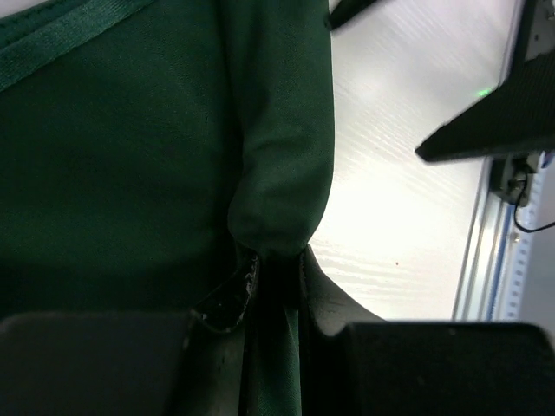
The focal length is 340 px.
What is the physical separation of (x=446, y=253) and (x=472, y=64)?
15.0 cm

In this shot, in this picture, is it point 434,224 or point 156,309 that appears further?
point 434,224

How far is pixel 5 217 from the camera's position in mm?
103

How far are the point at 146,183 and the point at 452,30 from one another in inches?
9.53

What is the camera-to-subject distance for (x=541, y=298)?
15.42 inches

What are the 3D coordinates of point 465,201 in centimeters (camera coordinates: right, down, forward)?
(14.9, -0.7, 27.6)

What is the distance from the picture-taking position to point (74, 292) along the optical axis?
0.12 meters

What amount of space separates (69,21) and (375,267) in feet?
0.63

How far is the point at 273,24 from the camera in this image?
0.13m

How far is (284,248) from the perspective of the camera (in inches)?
5.19

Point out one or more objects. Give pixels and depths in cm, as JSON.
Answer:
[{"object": "napkin", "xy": [130, 156], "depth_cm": 12.3}]

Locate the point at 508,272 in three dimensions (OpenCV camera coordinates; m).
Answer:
(0.224, 0.062, 0.333)

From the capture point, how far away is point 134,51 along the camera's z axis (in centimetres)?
12.1

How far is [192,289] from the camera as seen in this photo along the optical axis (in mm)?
140

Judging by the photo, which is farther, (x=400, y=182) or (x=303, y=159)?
(x=400, y=182)

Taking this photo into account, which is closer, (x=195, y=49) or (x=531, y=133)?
(x=531, y=133)

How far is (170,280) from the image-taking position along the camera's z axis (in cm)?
13.5

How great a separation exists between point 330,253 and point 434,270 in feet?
0.37
